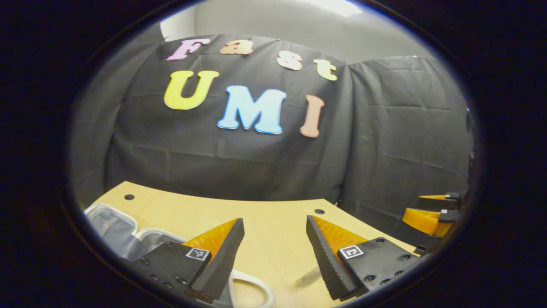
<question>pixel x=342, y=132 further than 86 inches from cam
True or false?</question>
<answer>false</answer>
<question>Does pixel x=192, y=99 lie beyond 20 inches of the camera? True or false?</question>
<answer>true</answer>
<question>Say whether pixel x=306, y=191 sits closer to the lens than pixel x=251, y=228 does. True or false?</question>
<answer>false</answer>
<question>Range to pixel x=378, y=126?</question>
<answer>34.7 inches</answer>
